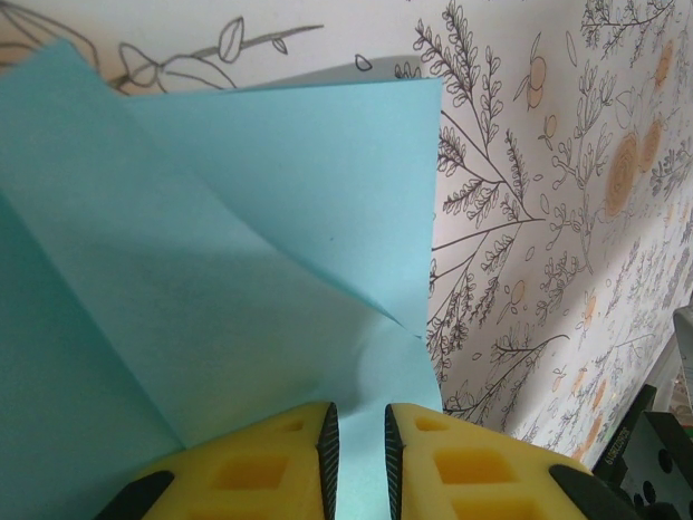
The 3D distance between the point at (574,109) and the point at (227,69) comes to 5 inches.
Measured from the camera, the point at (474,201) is 5 inches away.
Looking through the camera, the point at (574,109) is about 6 inches away.
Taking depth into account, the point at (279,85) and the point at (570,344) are 8 inches apart.
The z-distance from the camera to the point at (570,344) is 8 inches.
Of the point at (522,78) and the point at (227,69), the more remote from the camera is the point at (522,78).
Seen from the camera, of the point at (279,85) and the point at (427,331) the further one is the point at (427,331).
